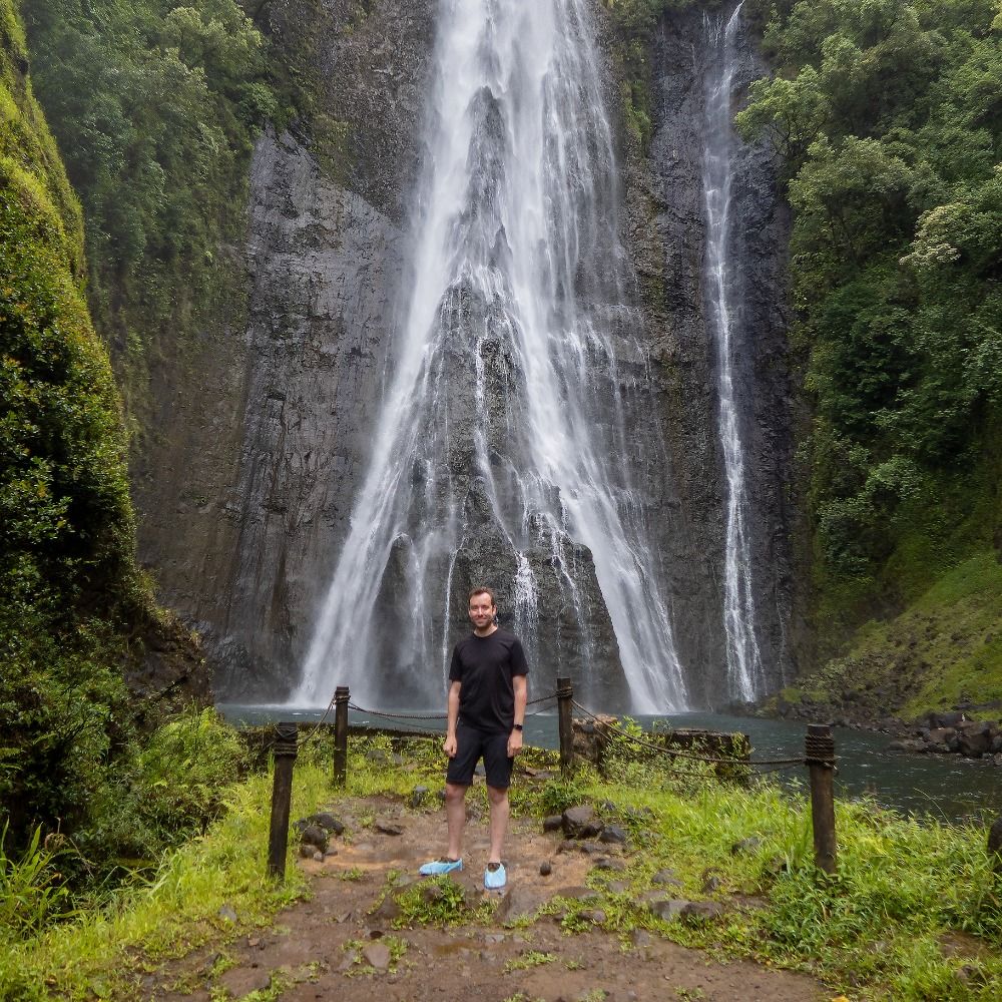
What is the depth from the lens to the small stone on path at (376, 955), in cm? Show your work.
Edges: (377, 940), (377, 970)
True size across the view ≈ 15.1 cm
Size in the image = 970 − 940 = 30 px
Focal length ≈ 750 px
Depth = focal length × true size / size in the image = 750 × 15.1 / 30 = 377.5 cm
